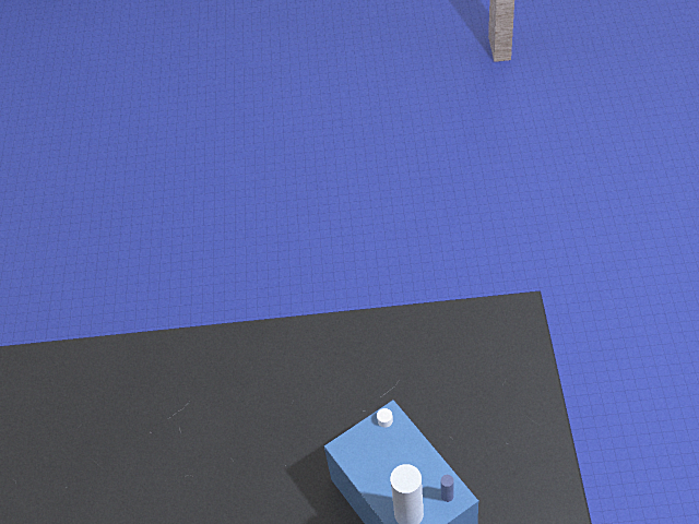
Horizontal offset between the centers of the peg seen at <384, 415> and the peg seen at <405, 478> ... 8 cm
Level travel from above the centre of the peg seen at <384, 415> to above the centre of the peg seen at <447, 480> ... 8 cm
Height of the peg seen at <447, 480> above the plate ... 3 cm
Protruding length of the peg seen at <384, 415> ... 1 cm
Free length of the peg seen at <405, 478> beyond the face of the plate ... 6 cm
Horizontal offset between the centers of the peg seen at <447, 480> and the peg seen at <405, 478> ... 3 cm
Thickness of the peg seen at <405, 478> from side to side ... 2 cm
